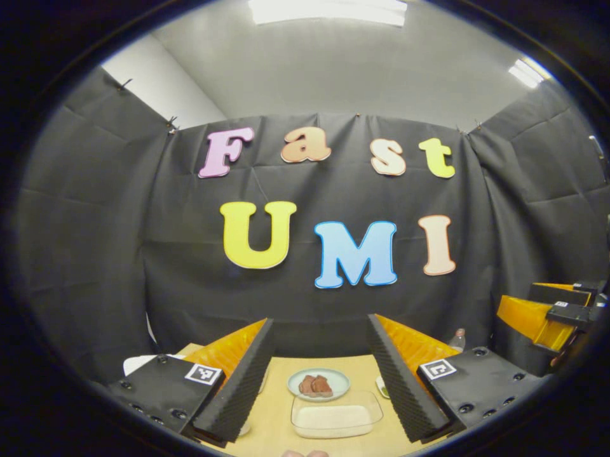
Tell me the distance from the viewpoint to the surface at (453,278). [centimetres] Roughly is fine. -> 69 centimetres
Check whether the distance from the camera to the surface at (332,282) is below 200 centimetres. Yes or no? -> yes
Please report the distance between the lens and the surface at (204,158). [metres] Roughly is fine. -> 1.01 metres
